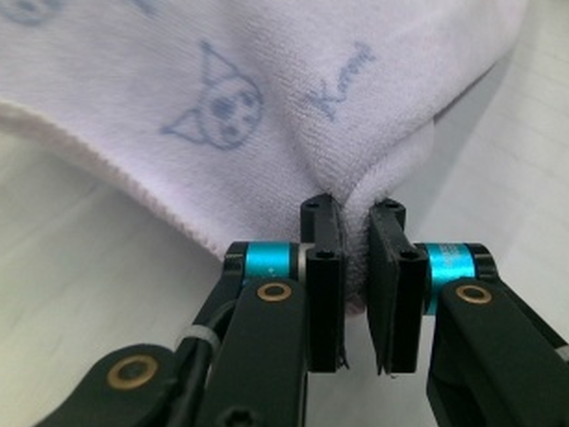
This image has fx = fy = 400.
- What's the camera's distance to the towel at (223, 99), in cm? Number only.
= 11.7
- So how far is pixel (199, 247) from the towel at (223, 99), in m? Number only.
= 0.043
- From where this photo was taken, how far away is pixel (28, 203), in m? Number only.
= 0.137
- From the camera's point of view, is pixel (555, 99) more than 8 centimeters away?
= yes
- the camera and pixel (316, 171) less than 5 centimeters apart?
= no
